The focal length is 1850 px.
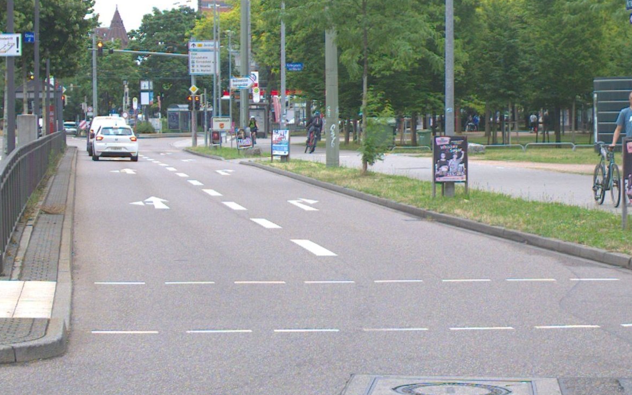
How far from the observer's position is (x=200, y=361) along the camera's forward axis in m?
12.1

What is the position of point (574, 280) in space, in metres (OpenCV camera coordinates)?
(2.55, 0.81, 18.28)

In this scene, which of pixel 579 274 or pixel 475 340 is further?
pixel 579 274

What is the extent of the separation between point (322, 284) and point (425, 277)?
4.09 feet

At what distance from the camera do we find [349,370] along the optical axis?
1166cm

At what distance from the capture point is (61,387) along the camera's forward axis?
1080 cm

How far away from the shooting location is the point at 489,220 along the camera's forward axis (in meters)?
27.9

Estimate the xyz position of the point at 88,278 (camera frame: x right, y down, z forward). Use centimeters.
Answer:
(-221, 79, 1796)

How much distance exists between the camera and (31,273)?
18.1 meters

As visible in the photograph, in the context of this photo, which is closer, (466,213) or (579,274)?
(579,274)

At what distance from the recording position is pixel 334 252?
2169 centimetres

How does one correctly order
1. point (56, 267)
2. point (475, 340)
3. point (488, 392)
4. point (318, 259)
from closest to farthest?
point (488, 392) → point (475, 340) → point (56, 267) → point (318, 259)

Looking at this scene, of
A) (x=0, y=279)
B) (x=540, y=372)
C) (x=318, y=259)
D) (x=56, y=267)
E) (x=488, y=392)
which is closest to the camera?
(x=488, y=392)

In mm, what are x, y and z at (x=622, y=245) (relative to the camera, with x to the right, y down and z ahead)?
(3599, 554, 21775)

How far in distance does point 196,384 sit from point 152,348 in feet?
5.97

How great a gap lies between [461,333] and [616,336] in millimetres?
1137

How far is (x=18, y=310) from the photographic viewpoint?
14997 mm

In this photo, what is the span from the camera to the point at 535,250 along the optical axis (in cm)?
2249

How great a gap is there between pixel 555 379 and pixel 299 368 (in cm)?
164

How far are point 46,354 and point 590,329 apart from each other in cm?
440

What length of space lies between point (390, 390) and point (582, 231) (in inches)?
516

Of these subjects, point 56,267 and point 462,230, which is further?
point 462,230

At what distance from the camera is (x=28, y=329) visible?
1271 cm
